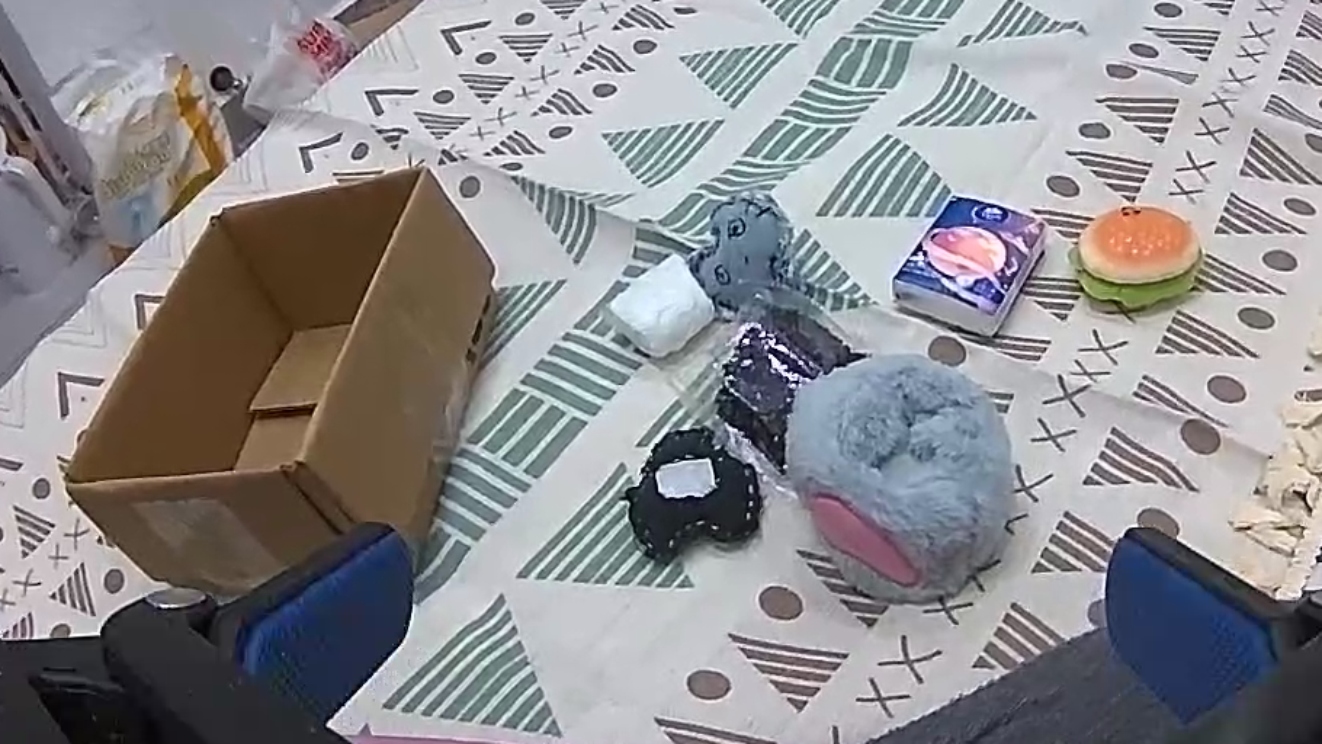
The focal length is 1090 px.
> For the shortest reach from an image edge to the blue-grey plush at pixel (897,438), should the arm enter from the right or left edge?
Right.
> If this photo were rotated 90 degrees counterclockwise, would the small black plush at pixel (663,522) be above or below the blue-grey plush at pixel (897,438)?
Below.
